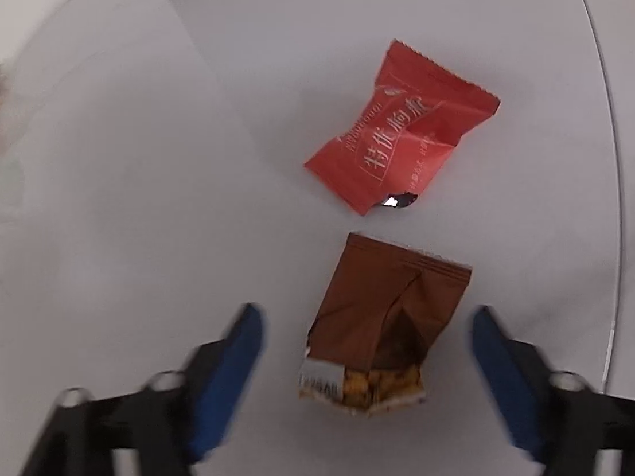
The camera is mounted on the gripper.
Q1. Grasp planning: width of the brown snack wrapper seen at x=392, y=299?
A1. 4.4 cm.

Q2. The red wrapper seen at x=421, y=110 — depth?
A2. 14.0 cm.

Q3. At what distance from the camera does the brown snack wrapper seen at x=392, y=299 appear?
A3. 12.5 cm.

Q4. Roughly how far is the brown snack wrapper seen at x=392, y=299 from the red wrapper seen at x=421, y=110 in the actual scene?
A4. 7.7 cm.

